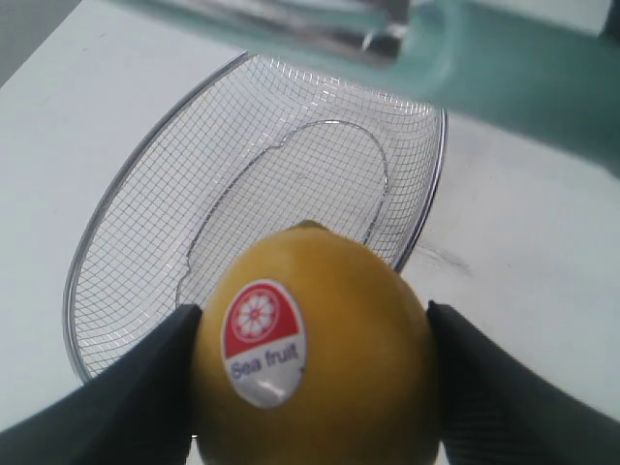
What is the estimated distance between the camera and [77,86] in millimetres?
512

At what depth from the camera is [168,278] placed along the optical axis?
368 mm

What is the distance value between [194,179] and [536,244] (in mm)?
259

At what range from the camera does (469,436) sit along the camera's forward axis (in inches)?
3.49

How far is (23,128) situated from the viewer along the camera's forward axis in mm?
499

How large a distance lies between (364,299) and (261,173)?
312 mm

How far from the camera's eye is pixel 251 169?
40.0 cm

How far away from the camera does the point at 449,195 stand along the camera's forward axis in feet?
1.157

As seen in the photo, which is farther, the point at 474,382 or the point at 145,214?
the point at 145,214

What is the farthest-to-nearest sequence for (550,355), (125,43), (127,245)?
1. (125,43)
2. (127,245)
3. (550,355)

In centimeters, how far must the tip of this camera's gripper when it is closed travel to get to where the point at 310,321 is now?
3.4

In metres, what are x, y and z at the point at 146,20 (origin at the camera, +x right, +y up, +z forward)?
(-0.181, 0.213, 0.540)

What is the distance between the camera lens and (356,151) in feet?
1.269

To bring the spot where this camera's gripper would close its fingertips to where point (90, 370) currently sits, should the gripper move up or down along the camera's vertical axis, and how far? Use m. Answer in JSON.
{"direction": "down", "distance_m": 0.063}

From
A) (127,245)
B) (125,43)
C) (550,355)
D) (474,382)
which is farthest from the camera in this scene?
(125,43)

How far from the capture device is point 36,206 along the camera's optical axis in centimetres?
44.3

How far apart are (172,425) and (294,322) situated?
3.2 centimetres

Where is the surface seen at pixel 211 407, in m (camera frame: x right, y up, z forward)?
(-0.018, -0.038, 0.092)

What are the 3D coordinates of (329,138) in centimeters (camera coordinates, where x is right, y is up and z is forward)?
(1.8, 6.1, 39.9)

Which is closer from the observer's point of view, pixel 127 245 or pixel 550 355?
pixel 550 355

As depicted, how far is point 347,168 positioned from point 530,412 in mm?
316

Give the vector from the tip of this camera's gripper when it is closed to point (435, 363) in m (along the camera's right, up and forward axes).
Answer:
(0.025, 0.000, -0.019)

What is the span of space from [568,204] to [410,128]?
4.70 inches

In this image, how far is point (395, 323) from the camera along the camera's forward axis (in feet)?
0.303

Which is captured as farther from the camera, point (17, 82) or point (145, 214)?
point (17, 82)

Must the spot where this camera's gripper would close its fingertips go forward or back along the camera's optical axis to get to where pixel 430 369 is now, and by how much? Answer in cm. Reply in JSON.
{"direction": "back", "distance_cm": 2.3}

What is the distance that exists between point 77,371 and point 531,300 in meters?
0.280
